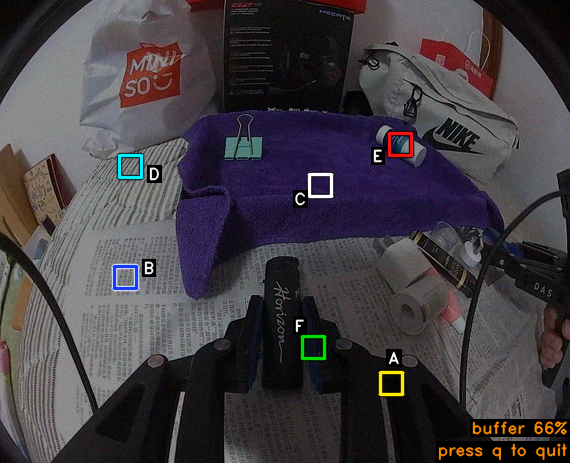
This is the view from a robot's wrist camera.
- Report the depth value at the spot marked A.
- 0.062 m
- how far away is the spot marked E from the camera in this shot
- 0.252 m
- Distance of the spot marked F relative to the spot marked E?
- 0.297 m
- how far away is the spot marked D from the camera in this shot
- 0.231 m
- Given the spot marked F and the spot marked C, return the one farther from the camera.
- The spot marked C
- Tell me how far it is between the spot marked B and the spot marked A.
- 0.168 m
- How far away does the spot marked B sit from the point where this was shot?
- 0.127 m
